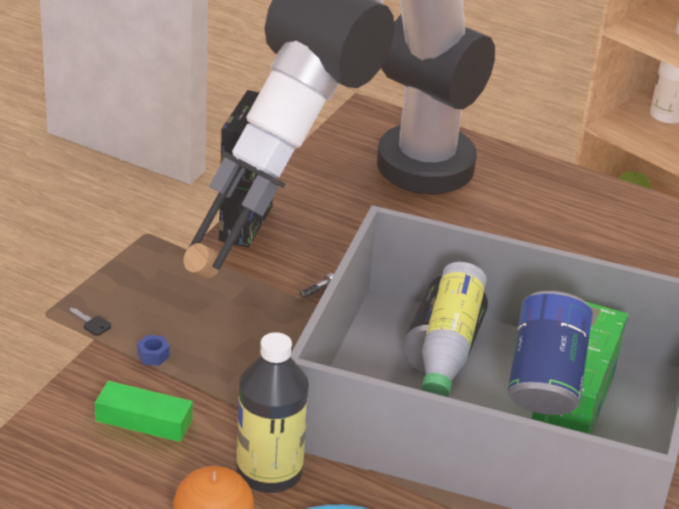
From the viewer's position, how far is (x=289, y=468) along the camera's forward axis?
5.273 ft

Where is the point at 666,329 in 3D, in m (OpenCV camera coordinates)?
(0.374, 0.086, 1.793)

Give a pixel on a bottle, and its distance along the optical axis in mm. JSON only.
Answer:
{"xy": [451, 325], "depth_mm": 1675}

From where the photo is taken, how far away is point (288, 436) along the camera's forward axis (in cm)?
157.7

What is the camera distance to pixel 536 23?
4310 millimetres

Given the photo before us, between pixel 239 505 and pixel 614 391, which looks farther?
pixel 614 391

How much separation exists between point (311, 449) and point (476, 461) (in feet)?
0.596

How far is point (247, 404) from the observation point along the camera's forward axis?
1.560m

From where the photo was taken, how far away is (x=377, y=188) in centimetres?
207.5

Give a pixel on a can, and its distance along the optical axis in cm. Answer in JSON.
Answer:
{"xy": [550, 353], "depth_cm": 157.8}

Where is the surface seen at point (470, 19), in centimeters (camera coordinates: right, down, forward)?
(36.0, -64.4, 430.1)

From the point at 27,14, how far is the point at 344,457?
2777 mm

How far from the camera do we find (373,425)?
63.62 inches

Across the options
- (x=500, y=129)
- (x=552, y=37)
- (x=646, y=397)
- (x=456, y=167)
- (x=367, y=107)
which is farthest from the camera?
(x=552, y=37)

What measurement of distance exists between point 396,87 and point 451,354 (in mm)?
2387

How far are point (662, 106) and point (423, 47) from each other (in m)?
0.959

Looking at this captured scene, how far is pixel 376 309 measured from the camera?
186.7 cm

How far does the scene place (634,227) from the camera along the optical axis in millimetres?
2042

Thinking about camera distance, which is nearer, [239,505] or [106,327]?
[239,505]
